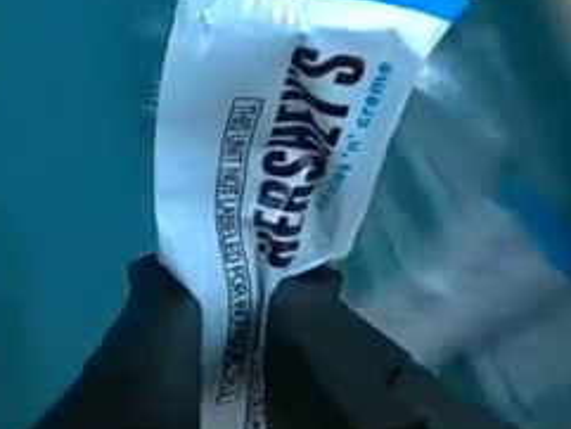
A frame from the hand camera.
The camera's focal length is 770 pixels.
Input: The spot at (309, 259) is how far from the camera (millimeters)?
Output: About 99 millimeters
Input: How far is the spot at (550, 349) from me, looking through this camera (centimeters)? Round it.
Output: About 26 centimeters
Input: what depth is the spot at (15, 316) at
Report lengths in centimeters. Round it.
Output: About 24 centimeters
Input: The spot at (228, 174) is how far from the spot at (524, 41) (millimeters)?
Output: About 231 millimeters
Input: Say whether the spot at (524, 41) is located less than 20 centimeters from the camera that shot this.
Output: No
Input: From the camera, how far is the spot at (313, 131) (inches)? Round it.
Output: About 4 inches
